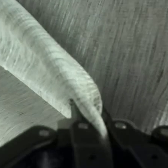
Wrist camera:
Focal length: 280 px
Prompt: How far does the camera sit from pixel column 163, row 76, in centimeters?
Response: In camera coordinates, pixel column 163, row 76 has a depth of 18.0cm.

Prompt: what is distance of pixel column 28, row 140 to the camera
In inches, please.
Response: Pixel column 28, row 140 appears at a camera distance of 4.4in.

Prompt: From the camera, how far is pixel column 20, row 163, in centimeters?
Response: The distance between the lens and pixel column 20, row 163 is 10.0cm.

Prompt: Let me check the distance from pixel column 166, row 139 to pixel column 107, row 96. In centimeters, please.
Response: Measured in 3D, the distance from pixel column 166, row 139 to pixel column 107, row 96 is 7.2cm.

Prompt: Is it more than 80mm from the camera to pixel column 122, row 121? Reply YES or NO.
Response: YES.

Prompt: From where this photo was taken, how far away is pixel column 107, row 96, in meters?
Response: The depth of pixel column 107, row 96 is 0.192m.

